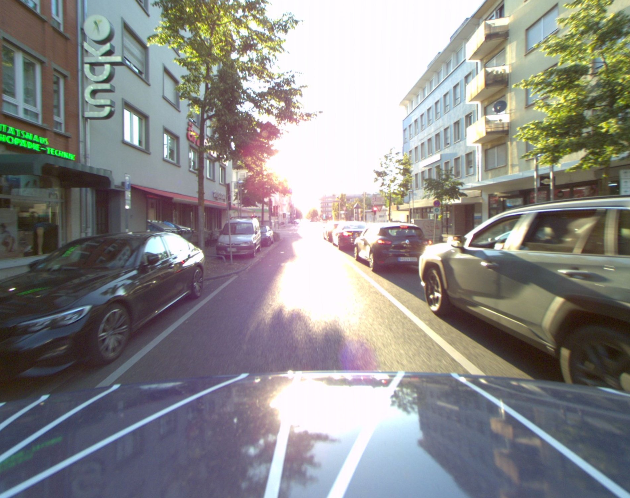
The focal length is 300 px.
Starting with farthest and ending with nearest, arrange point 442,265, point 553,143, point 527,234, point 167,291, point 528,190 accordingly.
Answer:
point 528,190 → point 553,143 → point 167,291 → point 442,265 → point 527,234

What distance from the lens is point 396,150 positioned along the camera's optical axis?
29724 millimetres

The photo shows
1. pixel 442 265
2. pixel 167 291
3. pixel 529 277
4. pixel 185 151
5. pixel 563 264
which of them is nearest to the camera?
pixel 563 264

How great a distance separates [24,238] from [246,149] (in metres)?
6.34

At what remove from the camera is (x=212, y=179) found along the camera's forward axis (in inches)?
886

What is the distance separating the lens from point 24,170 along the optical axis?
555 centimetres

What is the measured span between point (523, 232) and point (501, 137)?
812 inches

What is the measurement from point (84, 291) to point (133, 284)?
600 mm

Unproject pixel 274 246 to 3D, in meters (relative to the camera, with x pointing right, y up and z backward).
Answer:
(-2.74, 0.23, -19.99)

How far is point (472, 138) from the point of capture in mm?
21118

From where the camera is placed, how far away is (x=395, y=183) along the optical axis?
29.9 meters

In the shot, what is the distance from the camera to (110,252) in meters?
4.47

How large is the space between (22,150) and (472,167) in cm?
2641

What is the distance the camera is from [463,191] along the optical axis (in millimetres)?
22275

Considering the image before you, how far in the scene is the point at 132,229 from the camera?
38.0 ft

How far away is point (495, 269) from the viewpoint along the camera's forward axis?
11.2 feet

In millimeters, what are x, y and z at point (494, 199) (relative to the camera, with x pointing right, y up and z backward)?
(12197, 3467, -21176)

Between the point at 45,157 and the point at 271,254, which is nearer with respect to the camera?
the point at 45,157

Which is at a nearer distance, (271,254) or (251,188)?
(271,254)

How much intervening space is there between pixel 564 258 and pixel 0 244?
10.7 m

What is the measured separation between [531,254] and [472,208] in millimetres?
25066

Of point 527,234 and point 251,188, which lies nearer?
point 527,234

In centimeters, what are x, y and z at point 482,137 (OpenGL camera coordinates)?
(1102, 742, -1998)
